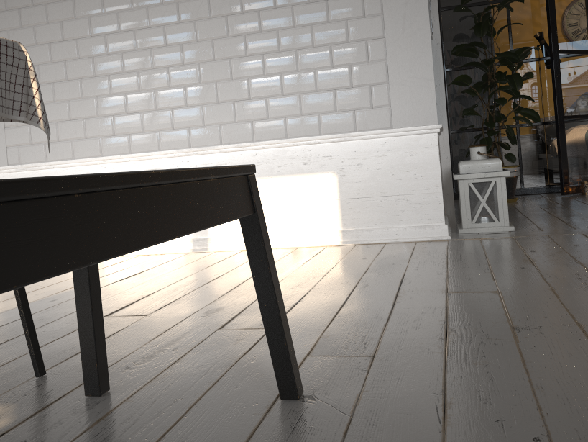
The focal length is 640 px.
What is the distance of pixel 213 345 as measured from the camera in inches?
66.2

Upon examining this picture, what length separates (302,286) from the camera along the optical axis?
2379mm

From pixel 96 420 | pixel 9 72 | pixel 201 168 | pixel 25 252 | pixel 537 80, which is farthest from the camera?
pixel 537 80

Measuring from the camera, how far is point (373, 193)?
3412 mm

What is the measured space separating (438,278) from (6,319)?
1.52 metres

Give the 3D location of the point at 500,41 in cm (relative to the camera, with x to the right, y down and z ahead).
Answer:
(189, -164, 578)

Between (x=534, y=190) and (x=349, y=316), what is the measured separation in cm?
449

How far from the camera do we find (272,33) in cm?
342

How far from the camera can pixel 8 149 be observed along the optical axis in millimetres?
3897

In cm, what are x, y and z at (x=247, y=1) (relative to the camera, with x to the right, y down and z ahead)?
(-26, -121, 344)

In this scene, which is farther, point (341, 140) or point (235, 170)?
point (341, 140)

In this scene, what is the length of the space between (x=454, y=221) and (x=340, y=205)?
83 centimetres

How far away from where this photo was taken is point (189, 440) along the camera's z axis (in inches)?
43.5

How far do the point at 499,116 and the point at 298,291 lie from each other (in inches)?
134

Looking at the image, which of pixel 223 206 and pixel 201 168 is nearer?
pixel 201 168

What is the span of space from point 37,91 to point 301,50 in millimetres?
2177

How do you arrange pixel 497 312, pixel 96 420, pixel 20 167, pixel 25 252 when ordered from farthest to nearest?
1. pixel 20 167
2. pixel 497 312
3. pixel 96 420
4. pixel 25 252

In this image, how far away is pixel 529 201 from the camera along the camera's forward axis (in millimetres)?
5241

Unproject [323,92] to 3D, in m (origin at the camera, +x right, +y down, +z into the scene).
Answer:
(0.16, -0.69, 3.40)

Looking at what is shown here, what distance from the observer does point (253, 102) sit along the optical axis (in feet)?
11.5

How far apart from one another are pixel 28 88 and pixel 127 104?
232 cm

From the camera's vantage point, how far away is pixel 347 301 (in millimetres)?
2082

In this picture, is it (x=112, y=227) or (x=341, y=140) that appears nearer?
(x=112, y=227)
